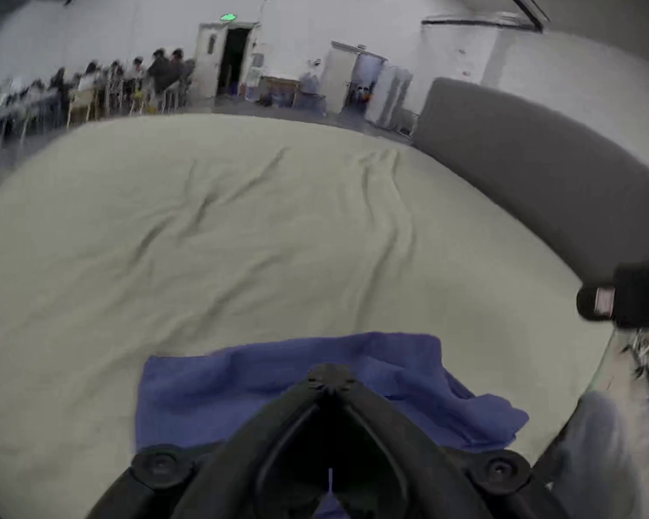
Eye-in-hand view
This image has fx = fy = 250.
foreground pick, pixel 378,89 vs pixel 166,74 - pixel 166,74
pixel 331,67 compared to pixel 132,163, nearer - pixel 132,163
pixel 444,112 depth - 110.5 centimetres
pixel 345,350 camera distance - 15.6 centimetres
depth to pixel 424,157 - 118.6 centimetres
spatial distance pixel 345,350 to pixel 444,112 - 144.8 centimetres
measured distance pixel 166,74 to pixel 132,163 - 442.2 centimetres
